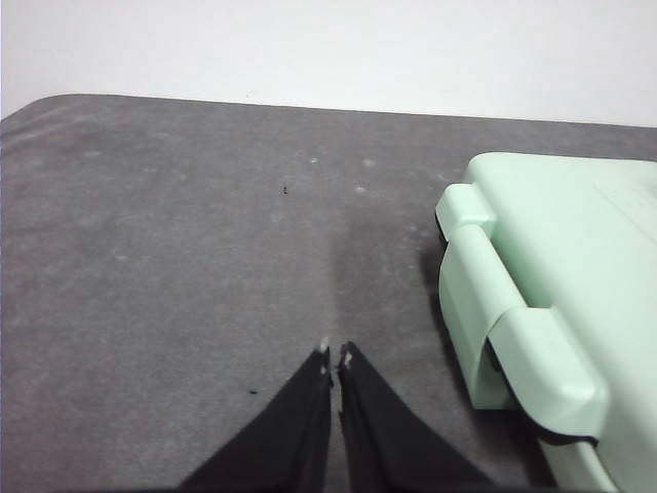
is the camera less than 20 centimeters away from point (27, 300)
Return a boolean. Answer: False
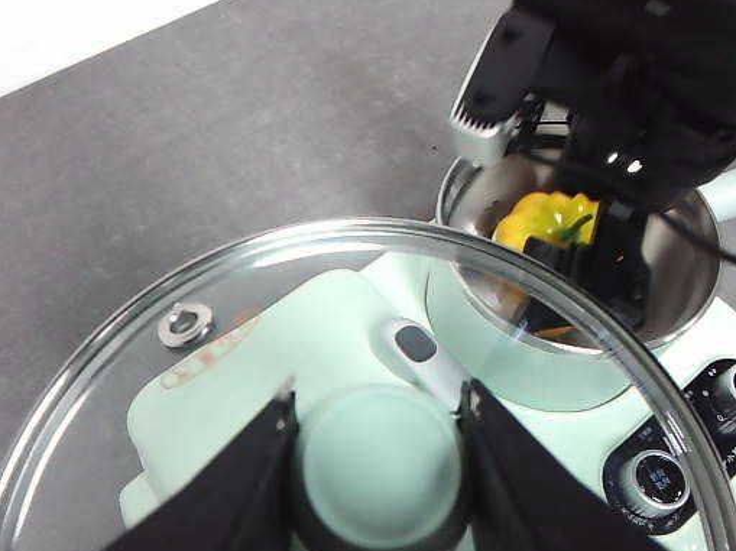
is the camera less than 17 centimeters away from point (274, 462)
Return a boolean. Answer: True
